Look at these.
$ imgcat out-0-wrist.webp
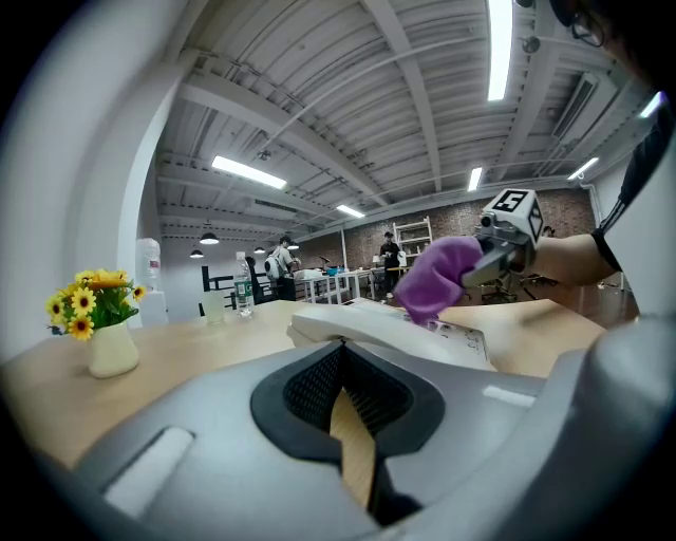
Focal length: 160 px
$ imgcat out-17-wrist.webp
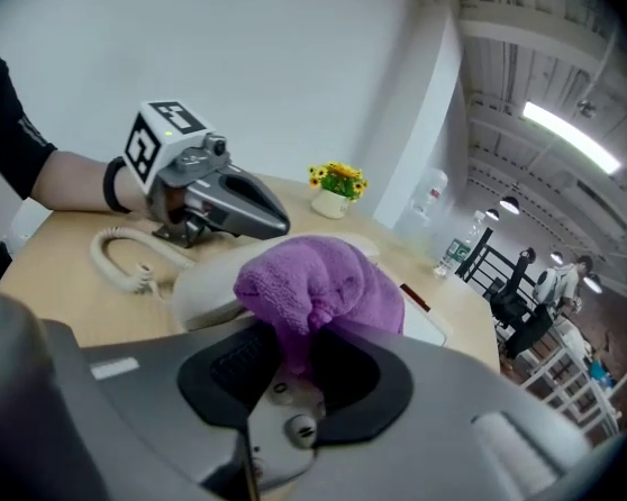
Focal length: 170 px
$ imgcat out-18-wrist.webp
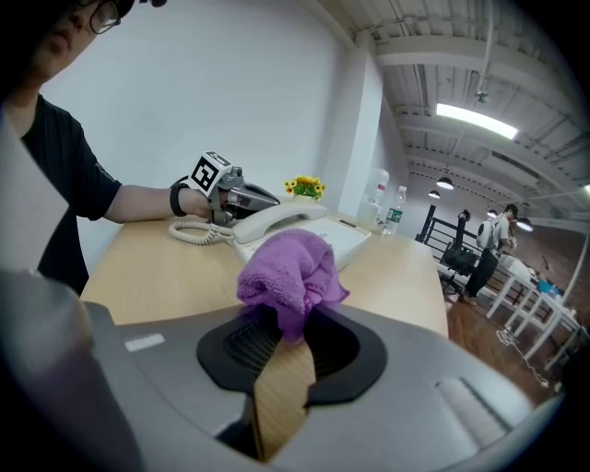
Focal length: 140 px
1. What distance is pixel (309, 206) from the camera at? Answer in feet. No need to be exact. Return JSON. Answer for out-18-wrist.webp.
{"answer_ft": 1}
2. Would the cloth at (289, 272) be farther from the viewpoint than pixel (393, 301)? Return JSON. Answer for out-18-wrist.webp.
{"answer": false}
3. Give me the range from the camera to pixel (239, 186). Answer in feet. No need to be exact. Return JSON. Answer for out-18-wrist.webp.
{"answer_ft": 1}
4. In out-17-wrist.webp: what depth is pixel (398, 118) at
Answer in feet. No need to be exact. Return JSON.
{"answer_ft": 3}
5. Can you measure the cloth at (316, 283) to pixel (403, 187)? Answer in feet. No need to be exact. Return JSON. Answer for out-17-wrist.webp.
{"answer_ft": 4}
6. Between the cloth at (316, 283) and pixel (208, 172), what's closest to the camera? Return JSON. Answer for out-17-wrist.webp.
{"answer": "cloth at (316, 283)"}
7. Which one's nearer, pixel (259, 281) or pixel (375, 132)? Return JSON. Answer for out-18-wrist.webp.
{"answer": "pixel (259, 281)"}
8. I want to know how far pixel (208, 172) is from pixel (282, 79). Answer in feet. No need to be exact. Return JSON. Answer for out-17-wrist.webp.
{"answer_ft": 3}
